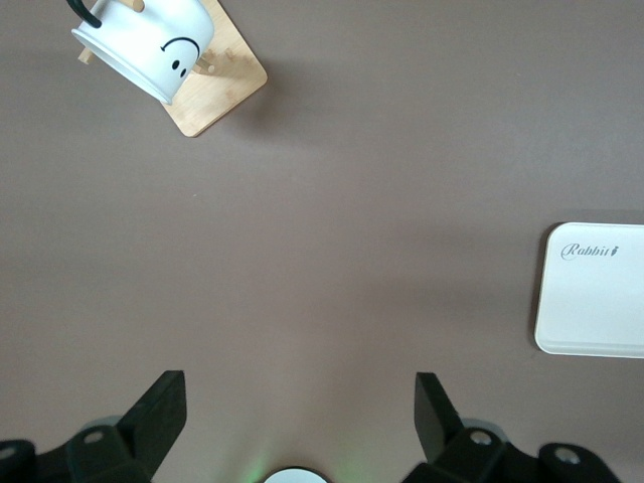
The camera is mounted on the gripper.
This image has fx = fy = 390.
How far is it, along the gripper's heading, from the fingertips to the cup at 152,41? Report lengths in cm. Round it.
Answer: Approx. 18cm.
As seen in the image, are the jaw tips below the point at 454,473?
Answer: No.
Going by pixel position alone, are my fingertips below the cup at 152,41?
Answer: Yes.
